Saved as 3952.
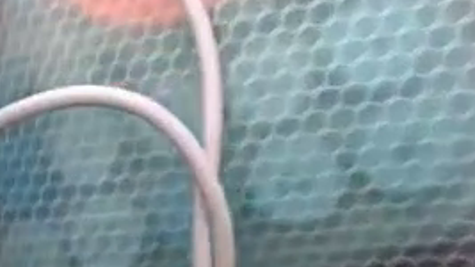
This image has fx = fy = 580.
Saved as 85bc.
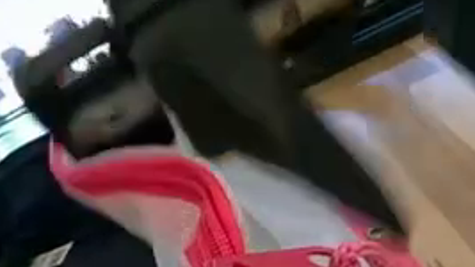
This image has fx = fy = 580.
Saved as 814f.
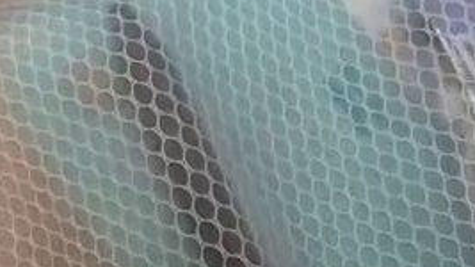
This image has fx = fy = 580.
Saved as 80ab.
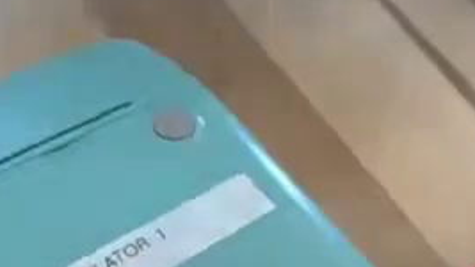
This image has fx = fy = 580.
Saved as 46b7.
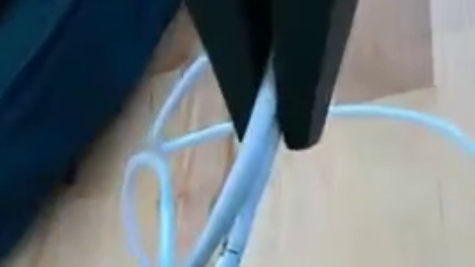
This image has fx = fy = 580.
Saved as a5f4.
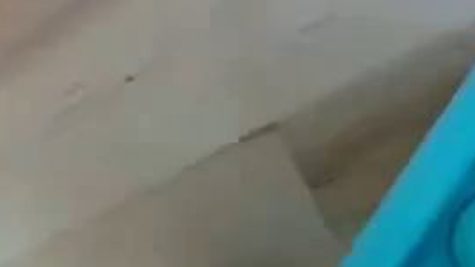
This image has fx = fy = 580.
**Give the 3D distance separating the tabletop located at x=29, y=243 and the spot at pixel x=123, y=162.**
1.0 inches

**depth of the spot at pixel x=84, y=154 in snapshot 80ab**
5.6 inches

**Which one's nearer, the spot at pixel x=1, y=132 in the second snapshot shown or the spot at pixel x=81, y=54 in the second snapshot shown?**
The spot at pixel x=81, y=54 in the second snapshot shown

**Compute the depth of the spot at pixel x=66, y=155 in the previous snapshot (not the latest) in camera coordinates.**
13.2 inches

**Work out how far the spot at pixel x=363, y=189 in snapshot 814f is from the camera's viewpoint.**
5.0 inches

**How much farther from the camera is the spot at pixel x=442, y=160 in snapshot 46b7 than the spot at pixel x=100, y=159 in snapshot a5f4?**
5.7 inches

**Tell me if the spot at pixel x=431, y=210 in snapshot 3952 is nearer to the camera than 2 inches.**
No

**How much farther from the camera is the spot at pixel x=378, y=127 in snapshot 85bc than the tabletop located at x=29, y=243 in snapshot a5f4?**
15.2 inches

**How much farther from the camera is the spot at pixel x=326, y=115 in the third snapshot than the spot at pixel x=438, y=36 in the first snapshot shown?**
1.0 inches

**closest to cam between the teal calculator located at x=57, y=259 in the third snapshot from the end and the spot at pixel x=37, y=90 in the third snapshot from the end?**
The teal calculator located at x=57, y=259 in the third snapshot from the end

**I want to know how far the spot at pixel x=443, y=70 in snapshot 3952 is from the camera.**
4.2 inches

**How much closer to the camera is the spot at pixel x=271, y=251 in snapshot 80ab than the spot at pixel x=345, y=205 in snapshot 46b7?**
5.0 inches

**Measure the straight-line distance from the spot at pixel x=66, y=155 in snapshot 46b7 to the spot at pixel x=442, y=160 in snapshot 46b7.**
8.0 inches

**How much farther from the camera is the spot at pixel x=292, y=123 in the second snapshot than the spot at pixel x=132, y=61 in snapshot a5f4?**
2.3 inches

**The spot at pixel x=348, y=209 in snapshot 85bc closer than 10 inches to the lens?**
Yes

